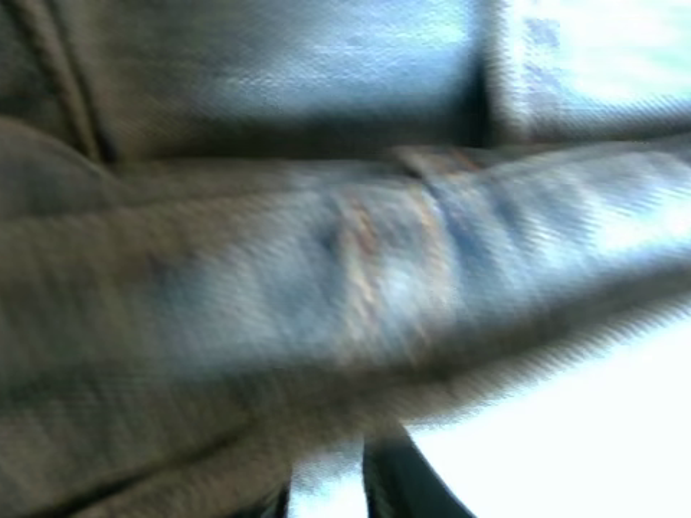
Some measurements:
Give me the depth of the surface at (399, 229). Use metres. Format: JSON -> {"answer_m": 0.120}
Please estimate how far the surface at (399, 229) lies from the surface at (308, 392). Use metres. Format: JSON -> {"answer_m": 0.048}
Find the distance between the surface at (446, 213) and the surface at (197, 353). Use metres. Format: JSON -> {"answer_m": 0.072}
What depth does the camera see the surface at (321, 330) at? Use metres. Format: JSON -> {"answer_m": 0.119}
